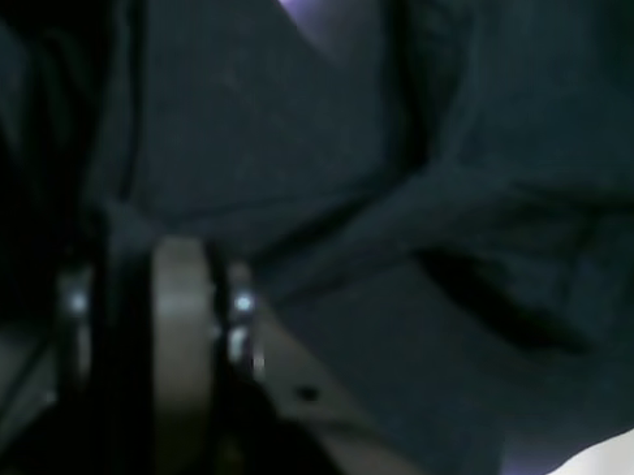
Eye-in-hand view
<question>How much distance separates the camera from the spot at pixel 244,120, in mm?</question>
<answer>172 millimeters.</answer>
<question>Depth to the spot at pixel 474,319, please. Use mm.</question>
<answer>221 millimeters.</answer>
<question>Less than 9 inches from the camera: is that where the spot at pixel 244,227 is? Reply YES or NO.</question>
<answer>YES.</answer>
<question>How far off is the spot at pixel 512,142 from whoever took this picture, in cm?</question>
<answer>23.2 centimeters.</answer>
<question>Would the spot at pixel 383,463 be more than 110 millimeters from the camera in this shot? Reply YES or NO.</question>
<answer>NO.</answer>
